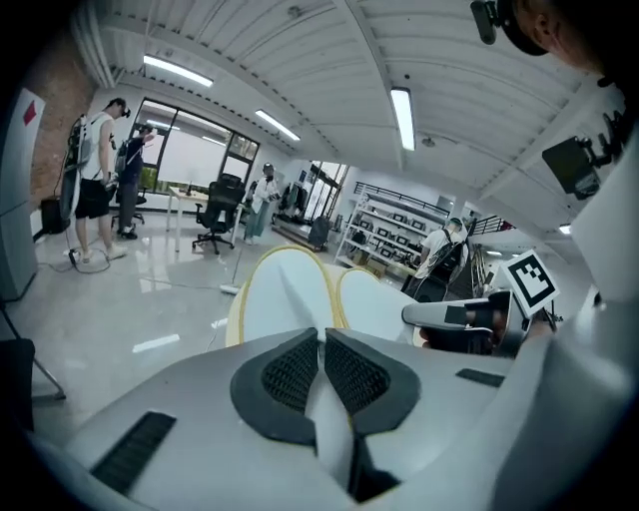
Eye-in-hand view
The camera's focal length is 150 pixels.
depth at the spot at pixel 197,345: 0.83 m
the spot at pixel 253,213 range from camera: 2.60 m
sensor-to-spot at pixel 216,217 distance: 1.84 m
